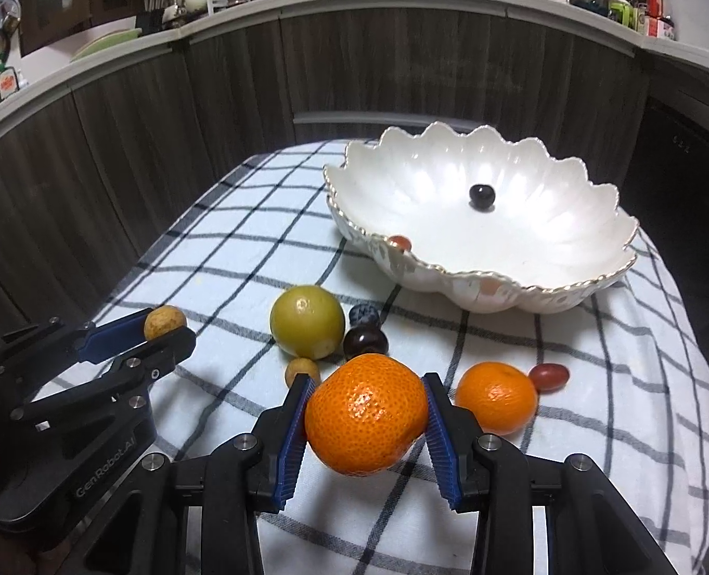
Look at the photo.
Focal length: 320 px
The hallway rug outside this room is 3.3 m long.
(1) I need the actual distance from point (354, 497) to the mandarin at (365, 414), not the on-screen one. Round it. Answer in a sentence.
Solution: It comes to 4 in.
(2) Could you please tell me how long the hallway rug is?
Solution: The hallway rug is 3.3 m long.
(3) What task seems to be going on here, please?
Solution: Picking up fruit, likely to put in a bowl.
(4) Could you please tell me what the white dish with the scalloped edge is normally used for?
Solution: It is normally used for holding or serving food such as fruit.
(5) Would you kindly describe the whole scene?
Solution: Two black grippers with blue pads are working over a table covered with a white cloth with dark checked lines, each holding a round fruit. More small fruits lie on the cloth, and a white scalloped bowl with a gold-colored rim stands behind them. Dark wood-grain cabinets with a pale countertop curve around the background.
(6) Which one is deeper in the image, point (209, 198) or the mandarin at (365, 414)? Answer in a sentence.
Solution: Point (209, 198) is further away.
